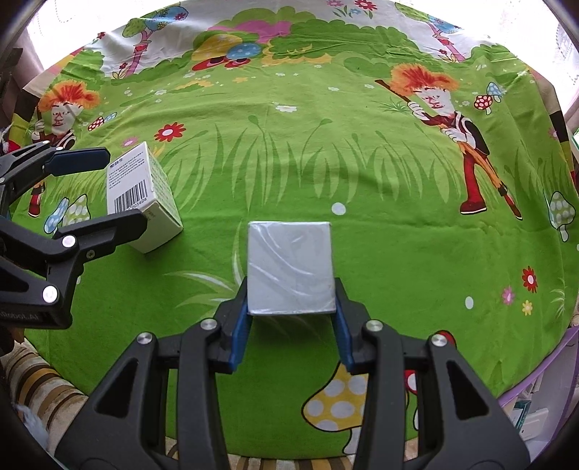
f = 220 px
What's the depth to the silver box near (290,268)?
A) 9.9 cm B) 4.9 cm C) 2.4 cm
A

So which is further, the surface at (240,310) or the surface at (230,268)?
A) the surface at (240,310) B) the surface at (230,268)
B

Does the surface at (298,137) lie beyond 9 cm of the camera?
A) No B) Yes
B

